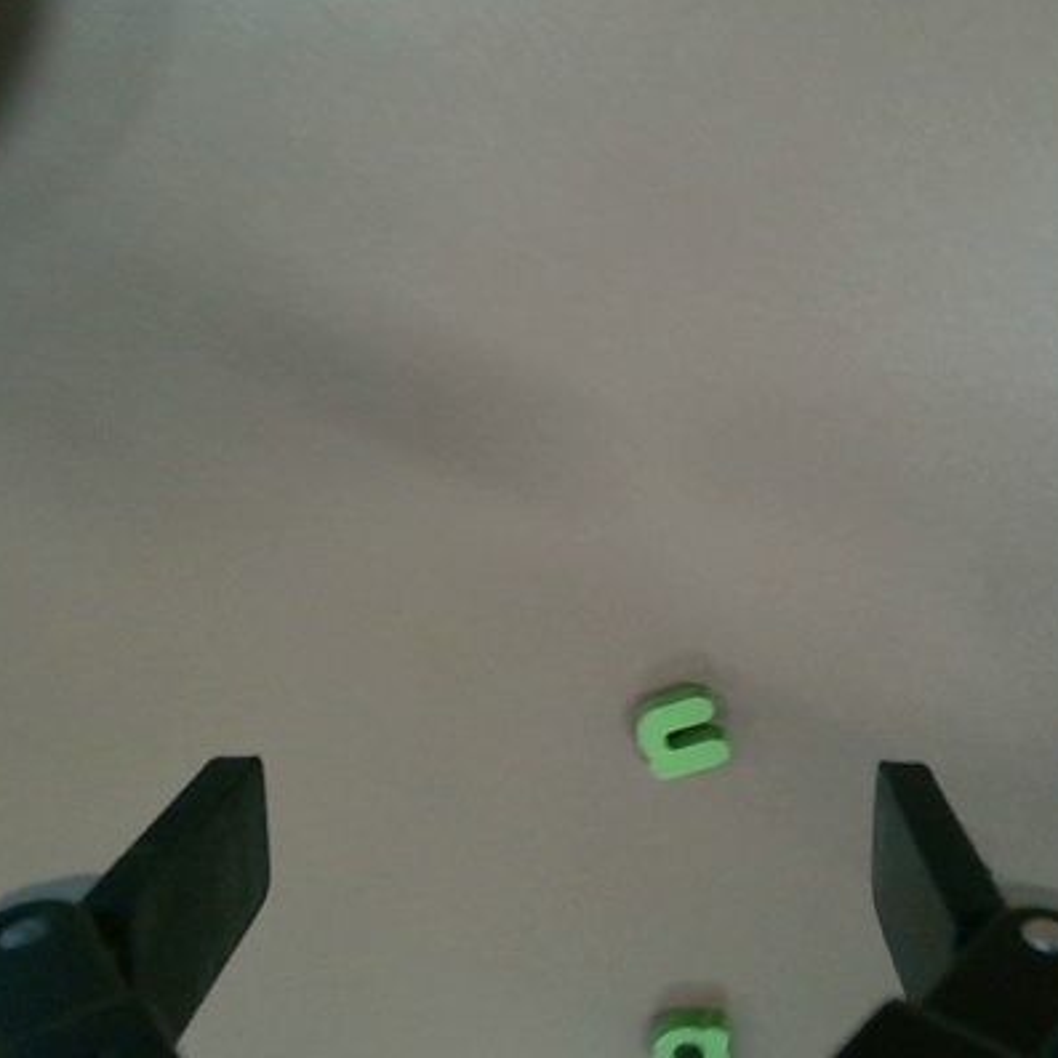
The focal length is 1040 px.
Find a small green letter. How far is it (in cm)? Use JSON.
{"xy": [683, 744], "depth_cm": 30.6}
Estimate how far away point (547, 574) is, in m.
0.30
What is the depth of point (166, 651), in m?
0.31
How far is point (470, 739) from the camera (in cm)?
31.4
